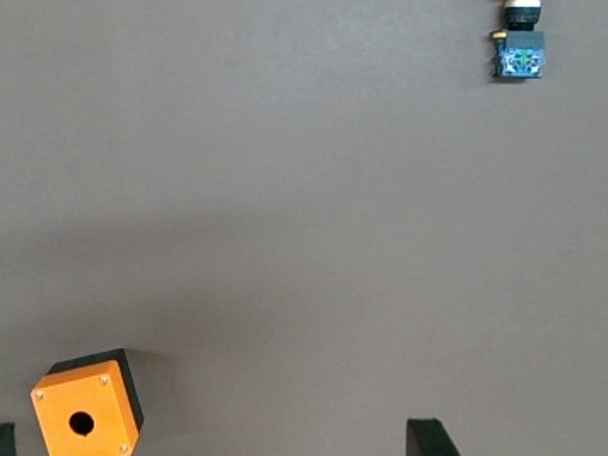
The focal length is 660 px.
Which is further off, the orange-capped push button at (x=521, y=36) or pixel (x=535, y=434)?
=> pixel (x=535, y=434)
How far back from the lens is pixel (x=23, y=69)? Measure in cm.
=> 56.8
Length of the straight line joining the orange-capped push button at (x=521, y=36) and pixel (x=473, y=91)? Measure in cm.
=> 6.1
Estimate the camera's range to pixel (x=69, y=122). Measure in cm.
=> 57.9
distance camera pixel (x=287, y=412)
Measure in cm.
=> 64.0
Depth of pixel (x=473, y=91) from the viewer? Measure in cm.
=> 59.5
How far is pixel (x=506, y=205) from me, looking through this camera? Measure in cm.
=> 61.5
